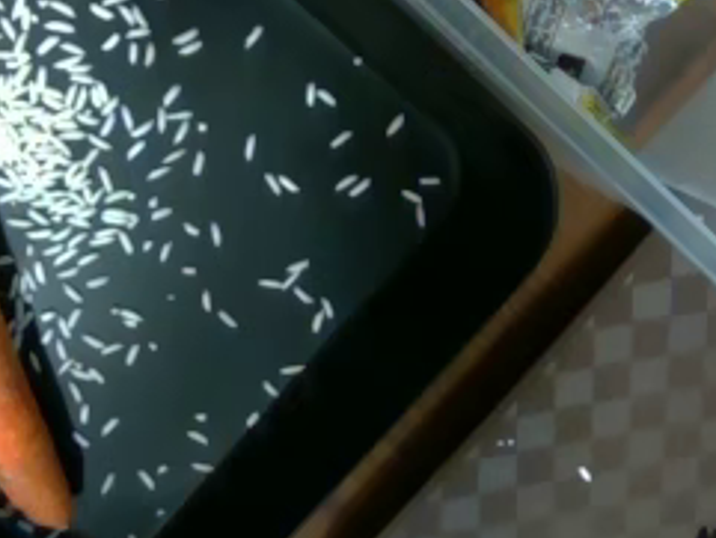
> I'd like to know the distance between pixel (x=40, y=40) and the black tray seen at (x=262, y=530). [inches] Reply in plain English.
I'd say 5.8 inches.
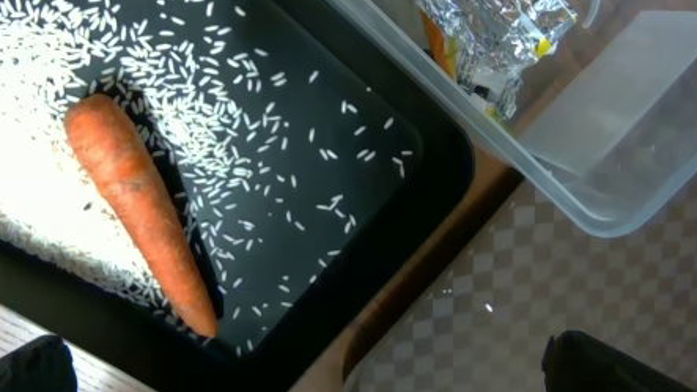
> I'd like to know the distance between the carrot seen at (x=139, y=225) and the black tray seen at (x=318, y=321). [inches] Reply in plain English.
I'd say 4.2 inches.
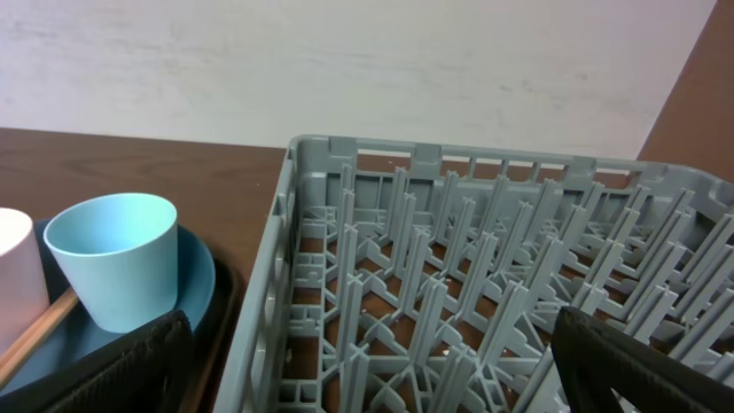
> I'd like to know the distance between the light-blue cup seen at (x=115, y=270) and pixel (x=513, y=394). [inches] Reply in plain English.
I'd say 11.0 inches.
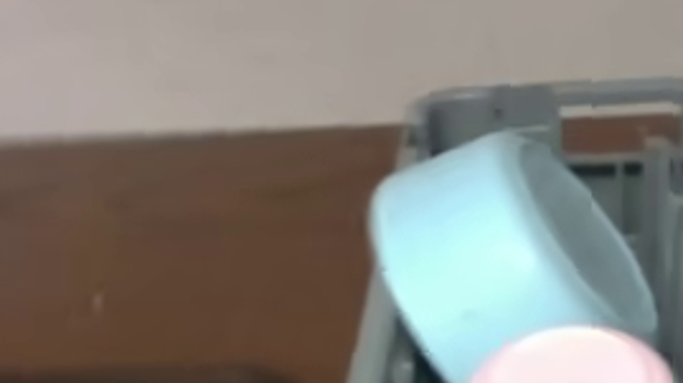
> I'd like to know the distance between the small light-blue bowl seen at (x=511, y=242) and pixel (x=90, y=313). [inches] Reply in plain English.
I'd say 10.8 inches.
